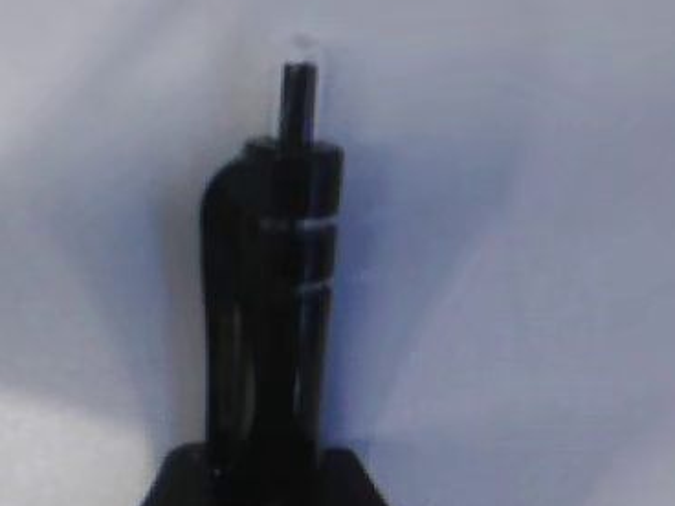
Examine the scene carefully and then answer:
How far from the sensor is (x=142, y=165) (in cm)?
10.9

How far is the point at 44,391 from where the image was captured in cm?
11.5

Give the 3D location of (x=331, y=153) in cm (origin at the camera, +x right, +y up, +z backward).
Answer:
(-0.1, 1.1, -10.2)

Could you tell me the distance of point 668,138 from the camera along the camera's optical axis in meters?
0.117

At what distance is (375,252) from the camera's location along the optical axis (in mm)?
115

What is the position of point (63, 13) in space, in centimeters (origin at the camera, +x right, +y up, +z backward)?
(-3.2, 2.8, -10.4)

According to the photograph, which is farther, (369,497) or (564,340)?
(564,340)

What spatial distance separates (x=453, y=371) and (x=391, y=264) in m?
0.017

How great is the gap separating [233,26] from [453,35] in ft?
0.086

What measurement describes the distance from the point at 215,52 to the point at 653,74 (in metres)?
0.053

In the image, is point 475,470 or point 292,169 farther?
point 475,470

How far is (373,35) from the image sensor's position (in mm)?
109

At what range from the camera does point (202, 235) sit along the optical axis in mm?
105

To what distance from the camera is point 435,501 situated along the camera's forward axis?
0.125 meters

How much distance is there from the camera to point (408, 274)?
0.384ft

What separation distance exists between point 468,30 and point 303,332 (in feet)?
0.135

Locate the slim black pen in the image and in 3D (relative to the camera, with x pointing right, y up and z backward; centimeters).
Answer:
[272,360], at (-0.8, -1.3, -10.5)

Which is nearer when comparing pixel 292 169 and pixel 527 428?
pixel 292 169
